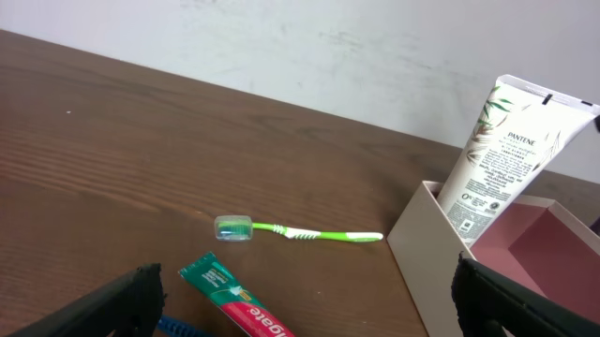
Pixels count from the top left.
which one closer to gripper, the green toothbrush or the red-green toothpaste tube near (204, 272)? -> the red-green toothpaste tube
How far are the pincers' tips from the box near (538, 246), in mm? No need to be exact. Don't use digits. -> four hundred two millimetres
